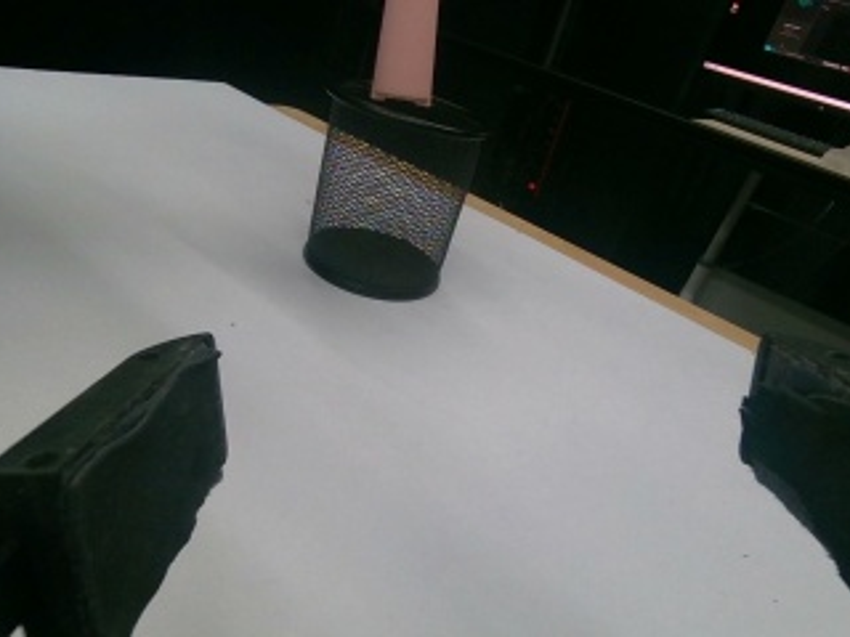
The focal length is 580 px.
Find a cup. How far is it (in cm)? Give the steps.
Position in the image: (389, 208)
Edge pixels: (319, 180), (462, 211)
Span in pixels = sqrt((462 - 319)^2 + (211 - 180)^2) = 146 px
Physical span: about 7.8 cm
Distance from the camera = focal length * physical span / span in pixels = 580 * 7.8 / 146 = 31.0 cm
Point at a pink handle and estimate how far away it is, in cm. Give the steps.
Position in the image: (405, 46)
Edge pixels: (378, 48), (433, 53)
Span in pixels = sqrt((433 - 378)^2 + (53 - 48)^2) = 55 px
Physical span: about 2.7 cm
Distance from the camera = focal length * physical span / span in pixels = 580 * 2.7 / 55 = 28.5 cm
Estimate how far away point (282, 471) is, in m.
0.195
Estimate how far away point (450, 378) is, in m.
0.271
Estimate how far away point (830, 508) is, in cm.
7.2
